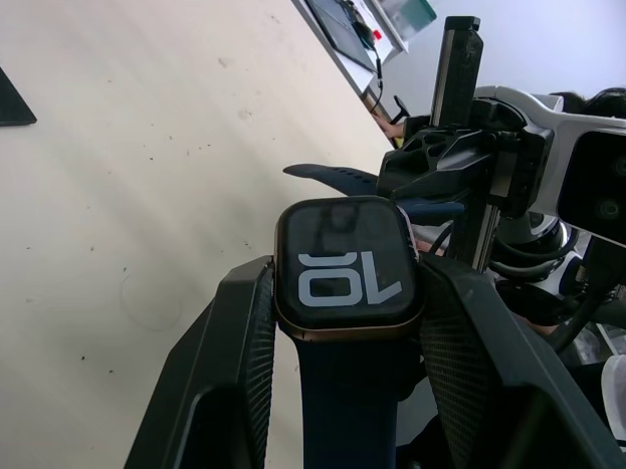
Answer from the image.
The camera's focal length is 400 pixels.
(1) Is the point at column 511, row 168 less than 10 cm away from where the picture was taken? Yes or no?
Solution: no
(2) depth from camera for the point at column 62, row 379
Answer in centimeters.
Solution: 13.4 cm
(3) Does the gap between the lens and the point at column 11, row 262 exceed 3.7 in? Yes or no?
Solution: yes
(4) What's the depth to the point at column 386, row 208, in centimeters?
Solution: 10.3 cm
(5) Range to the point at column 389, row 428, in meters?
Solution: 0.098 m
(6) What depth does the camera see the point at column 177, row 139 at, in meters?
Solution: 0.245 m
